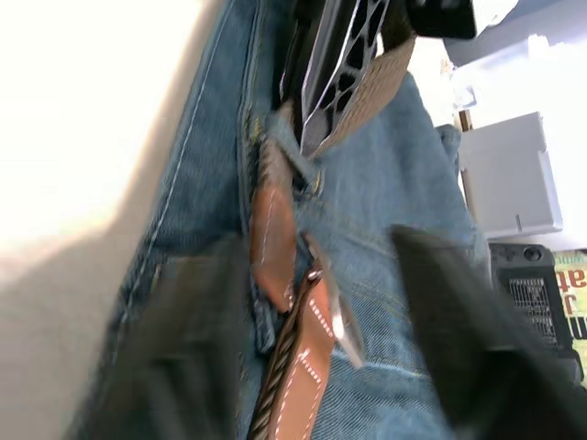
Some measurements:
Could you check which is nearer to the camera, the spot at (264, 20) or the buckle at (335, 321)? It looks like the buckle at (335, 321) is nearer.
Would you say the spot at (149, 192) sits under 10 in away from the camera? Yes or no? Yes.
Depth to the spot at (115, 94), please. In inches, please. Roughly 4.1 in.
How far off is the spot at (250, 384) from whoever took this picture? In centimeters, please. 10.7 cm from the camera.
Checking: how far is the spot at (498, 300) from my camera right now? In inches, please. Depth: 2.5 in.
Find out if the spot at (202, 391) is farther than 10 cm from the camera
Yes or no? No.
